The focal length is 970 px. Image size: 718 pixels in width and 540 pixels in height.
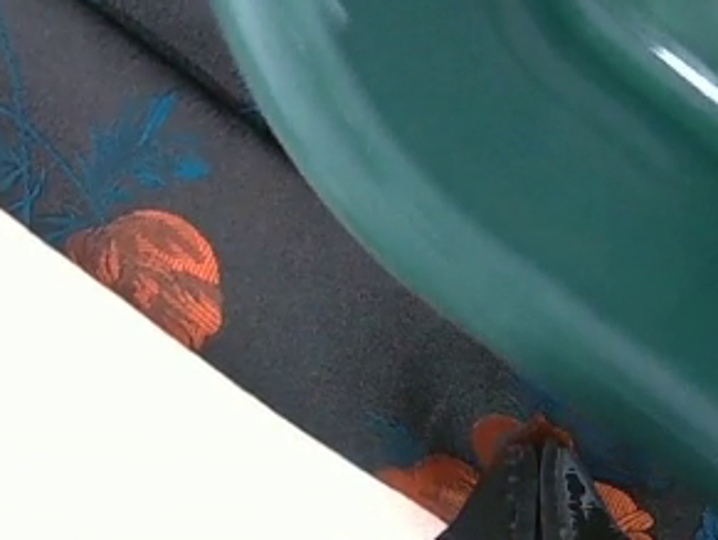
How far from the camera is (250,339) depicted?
0.490ft

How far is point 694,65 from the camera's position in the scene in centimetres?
12.4

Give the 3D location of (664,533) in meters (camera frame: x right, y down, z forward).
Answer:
(0.048, 0.042, 0.146)

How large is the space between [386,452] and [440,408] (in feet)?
0.040

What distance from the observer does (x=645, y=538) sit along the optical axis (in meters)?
0.146

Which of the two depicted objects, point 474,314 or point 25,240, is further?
point 25,240

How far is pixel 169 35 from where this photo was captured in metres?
0.136

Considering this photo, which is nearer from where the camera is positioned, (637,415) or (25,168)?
(637,415)

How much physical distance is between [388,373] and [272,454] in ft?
0.087

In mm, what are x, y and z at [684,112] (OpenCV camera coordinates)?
(43, -21, 125)

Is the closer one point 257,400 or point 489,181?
point 489,181

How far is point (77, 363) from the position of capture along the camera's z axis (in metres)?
0.162

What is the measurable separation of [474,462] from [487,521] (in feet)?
0.139

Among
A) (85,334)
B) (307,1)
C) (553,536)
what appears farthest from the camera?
(85,334)

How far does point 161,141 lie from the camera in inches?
5.52

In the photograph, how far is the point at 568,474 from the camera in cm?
12.6

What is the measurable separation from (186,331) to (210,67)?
4.0 centimetres

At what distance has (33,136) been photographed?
0.472 ft

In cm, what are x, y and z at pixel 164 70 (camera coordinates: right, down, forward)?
(-2.5, -2.6, 13.8)

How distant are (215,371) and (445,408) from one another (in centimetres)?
3.6

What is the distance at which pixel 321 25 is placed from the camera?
0.053 metres

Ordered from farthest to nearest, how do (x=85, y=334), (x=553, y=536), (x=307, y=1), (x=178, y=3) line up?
(x=85, y=334), (x=178, y=3), (x=553, y=536), (x=307, y=1)

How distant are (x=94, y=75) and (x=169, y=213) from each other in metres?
0.020
